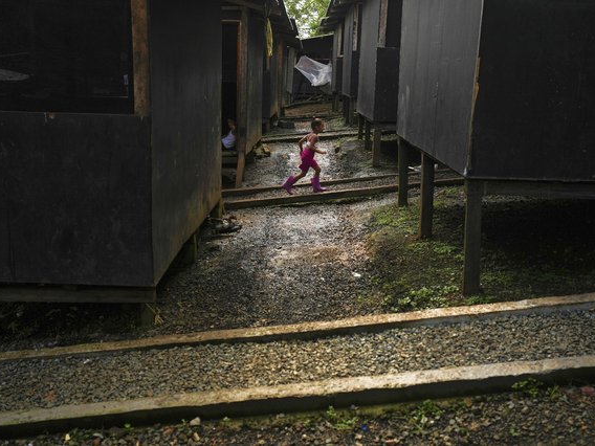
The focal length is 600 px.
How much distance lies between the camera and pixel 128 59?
4.67 metres

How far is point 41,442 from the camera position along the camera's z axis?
357 cm

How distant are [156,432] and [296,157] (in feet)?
42.3

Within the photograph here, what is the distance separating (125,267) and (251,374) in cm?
157

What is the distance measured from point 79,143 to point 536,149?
375 centimetres

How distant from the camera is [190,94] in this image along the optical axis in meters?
6.32

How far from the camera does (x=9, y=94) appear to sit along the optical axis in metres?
4.75

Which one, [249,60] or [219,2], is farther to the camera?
[249,60]

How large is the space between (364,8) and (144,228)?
41.8ft

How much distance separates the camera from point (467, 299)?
17.5 ft

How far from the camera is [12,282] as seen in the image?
5.05 metres

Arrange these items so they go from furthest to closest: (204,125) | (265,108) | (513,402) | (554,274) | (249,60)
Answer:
(265,108)
(249,60)
(204,125)
(554,274)
(513,402)

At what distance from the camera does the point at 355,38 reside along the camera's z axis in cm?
1836

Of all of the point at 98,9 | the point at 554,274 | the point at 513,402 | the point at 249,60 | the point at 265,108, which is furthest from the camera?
the point at 265,108

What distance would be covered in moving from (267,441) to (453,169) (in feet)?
10.8

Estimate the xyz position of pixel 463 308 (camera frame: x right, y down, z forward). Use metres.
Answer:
(1.29, 0.66, 4.70)

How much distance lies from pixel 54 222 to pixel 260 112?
11779mm

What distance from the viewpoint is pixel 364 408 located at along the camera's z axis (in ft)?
12.0

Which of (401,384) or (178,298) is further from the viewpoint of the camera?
(178,298)

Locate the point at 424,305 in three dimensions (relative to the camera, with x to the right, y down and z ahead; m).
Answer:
(1.17, 0.75, 5.53)

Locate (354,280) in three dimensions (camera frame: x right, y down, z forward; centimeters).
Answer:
(63, 63, 668)

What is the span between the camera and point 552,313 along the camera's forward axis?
4501mm
